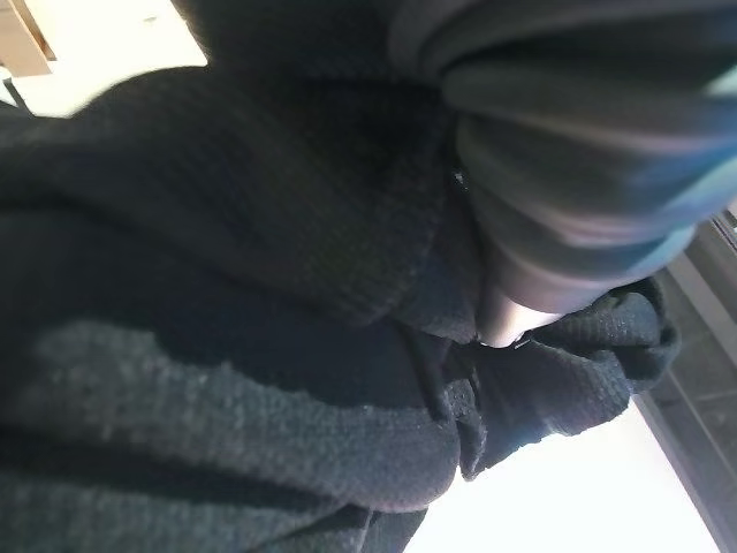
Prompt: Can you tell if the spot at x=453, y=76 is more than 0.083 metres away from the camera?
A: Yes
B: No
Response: B

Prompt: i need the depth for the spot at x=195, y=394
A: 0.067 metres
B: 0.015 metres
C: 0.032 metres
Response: A

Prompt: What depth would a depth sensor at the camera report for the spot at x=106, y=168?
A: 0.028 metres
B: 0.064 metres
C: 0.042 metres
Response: B

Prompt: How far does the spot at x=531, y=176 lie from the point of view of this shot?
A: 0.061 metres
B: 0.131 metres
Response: A

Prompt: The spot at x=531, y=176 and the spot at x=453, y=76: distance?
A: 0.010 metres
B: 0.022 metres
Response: B

